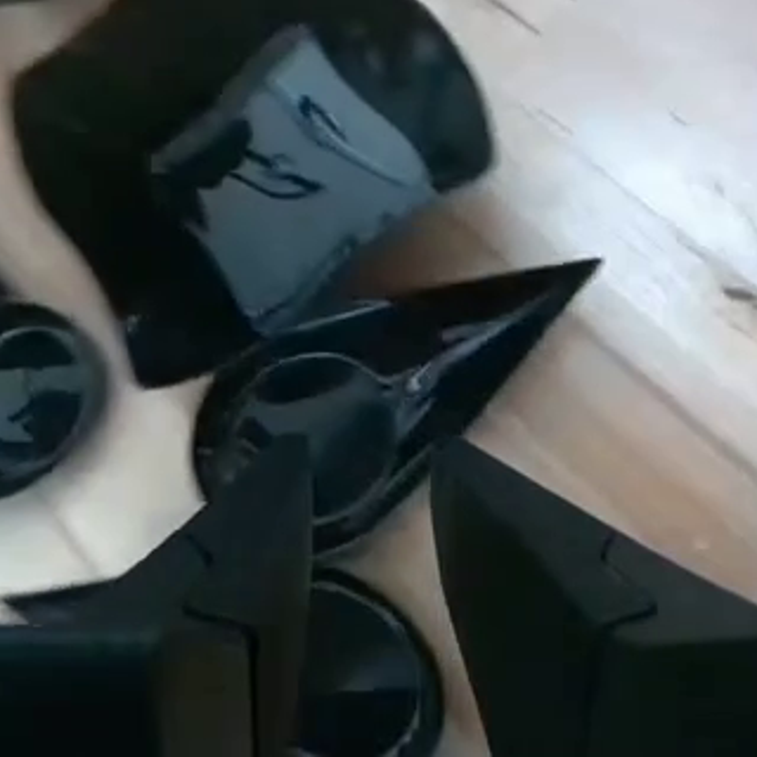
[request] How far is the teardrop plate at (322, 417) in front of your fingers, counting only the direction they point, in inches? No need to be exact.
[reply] ~2 inches
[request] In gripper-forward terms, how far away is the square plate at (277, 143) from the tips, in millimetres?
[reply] ~93 millimetres
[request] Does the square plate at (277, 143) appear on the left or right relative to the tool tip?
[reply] Left
